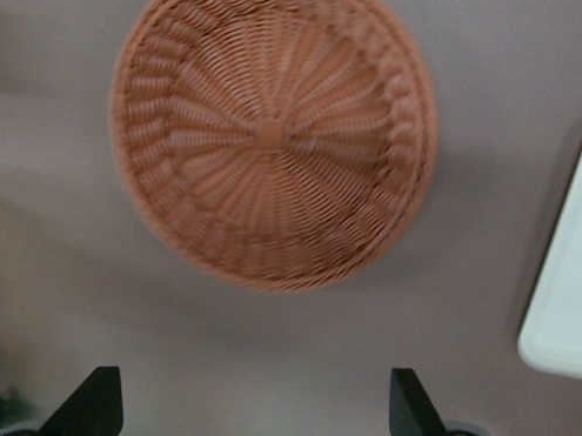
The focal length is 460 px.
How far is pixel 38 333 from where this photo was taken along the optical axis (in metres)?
0.603

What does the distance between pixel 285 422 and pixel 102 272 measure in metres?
0.295

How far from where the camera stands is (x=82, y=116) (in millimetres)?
489

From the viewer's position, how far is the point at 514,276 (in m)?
0.456

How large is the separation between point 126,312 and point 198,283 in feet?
0.359

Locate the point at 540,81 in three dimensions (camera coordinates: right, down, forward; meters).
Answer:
(0.217, -0.119, 0.396)

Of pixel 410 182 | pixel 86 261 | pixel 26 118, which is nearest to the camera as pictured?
pixel 410 182

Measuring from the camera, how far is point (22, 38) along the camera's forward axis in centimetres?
47.4

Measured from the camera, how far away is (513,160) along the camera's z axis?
42.1cm

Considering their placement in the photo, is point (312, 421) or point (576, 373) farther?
point (312, 421)

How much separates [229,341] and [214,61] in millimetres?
318

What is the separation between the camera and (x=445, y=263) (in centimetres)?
46.6

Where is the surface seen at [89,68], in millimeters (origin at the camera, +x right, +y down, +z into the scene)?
(-206, -153, 470)

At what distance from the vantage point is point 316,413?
1.833 ft

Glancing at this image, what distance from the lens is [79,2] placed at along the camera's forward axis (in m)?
0.450

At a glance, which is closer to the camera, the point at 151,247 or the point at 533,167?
the point at 533,167

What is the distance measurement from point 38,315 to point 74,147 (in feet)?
0.796

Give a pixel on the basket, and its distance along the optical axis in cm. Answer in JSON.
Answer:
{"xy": [273, 121], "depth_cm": 44.4}
